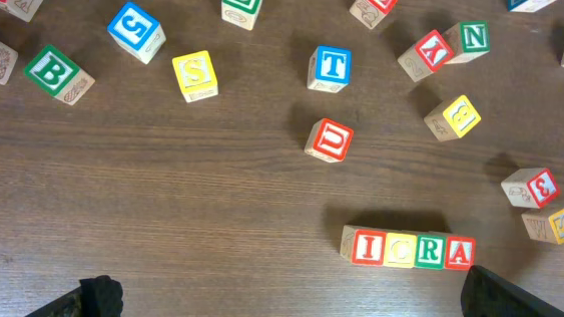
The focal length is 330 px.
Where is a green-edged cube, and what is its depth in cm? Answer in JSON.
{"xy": [432, 243], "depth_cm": 29.9}
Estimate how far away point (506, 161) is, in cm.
34.8
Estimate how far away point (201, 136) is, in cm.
29.7
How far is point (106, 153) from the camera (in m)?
0.28
